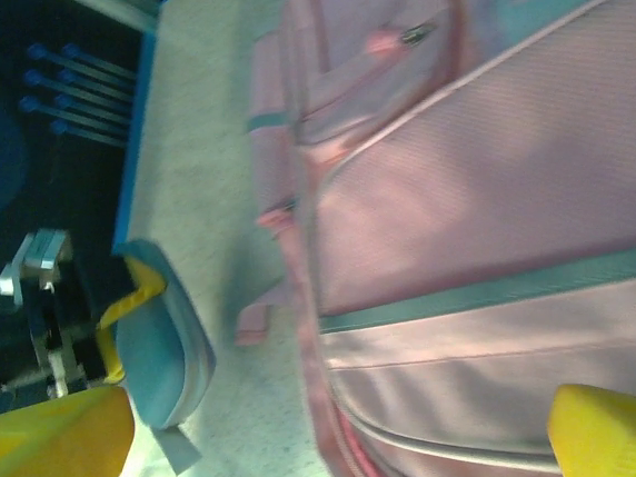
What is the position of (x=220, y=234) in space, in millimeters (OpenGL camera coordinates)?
(-102, 5, -461)

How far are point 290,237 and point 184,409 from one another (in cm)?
15.1

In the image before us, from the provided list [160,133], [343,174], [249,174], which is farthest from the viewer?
[160,133]

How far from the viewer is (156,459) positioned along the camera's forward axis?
19.29 inches

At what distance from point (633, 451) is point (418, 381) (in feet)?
0.355

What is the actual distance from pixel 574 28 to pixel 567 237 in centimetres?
7.2

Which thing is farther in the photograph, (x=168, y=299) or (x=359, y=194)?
(x=168, y=299)

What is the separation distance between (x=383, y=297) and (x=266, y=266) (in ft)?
0.720

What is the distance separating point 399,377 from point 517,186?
90 mm

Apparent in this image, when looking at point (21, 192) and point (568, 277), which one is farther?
point (21, 192)

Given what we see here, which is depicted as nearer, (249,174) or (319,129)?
(319,129)

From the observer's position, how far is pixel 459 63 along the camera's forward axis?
0.677 ft

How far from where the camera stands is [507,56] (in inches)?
6.45

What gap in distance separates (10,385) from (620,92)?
38.6cm

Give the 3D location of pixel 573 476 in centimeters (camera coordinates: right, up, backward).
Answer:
(5.1, -4.7, -8.3)

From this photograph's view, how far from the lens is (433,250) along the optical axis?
0.175m

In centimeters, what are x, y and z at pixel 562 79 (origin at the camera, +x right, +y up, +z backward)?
(8.3, 5.4, -14.5)

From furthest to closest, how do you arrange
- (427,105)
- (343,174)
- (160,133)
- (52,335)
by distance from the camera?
(160,133)
(52,335)
(343,174)
(427,105)

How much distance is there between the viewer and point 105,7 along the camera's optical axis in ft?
2.130

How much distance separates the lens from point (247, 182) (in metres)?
0.439

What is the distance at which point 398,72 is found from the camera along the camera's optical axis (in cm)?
23.1

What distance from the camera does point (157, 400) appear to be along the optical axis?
32.0cm

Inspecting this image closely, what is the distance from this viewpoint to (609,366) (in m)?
0.120
